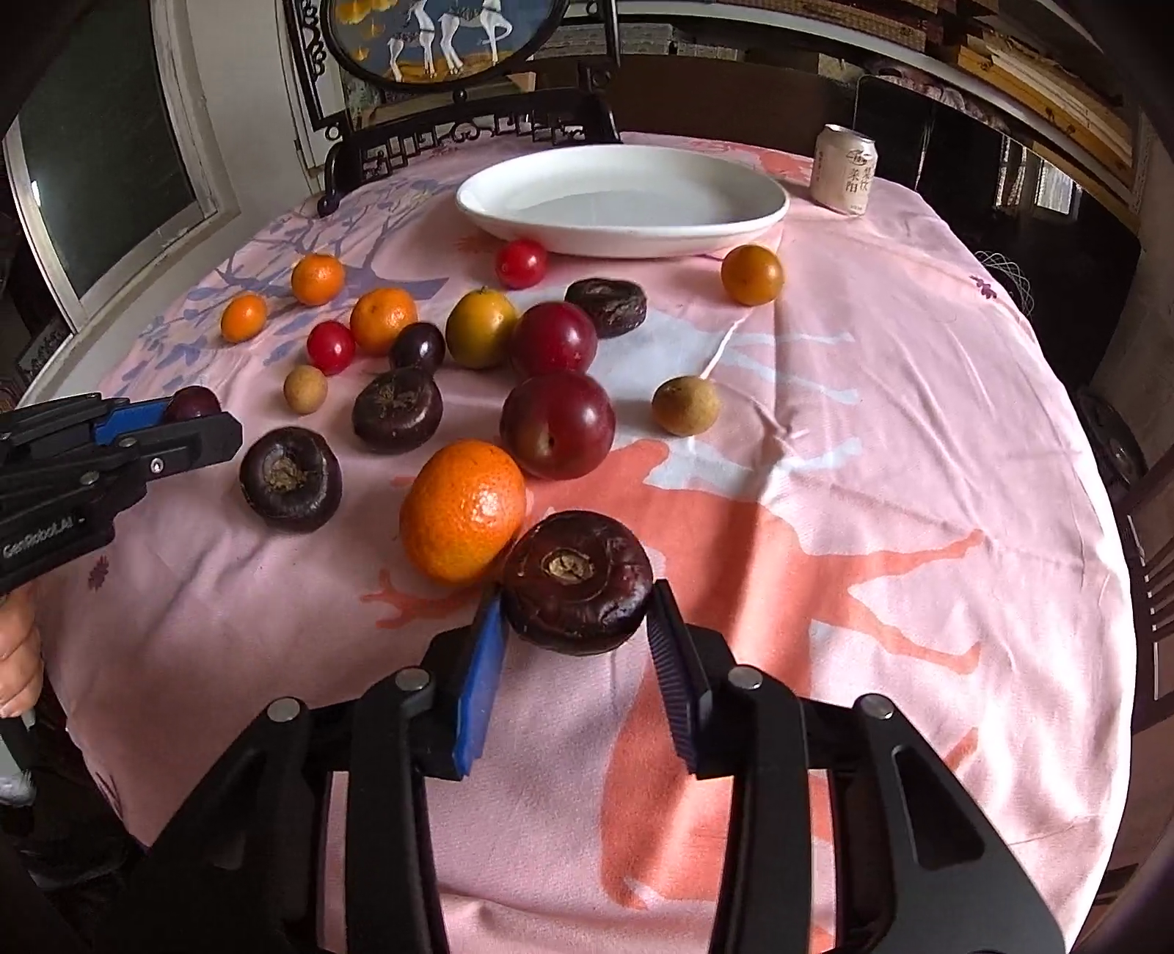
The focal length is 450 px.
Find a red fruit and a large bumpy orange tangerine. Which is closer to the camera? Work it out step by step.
Red fruit: at (556, 419), depth ~ 14.7 cm
Large bumpy orange tangerine: at (462, 511), depth ~ 11.9 cm
Compare the depths: 11.9 < 14.7
Closer: large bumpy orange tangerine
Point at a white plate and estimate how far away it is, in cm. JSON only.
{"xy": [580, 200], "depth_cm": 33.4}
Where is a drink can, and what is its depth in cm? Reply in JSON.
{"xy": [845, 157], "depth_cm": 29.4}
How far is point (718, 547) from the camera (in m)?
0.148
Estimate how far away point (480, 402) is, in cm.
19.8
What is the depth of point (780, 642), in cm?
12.5
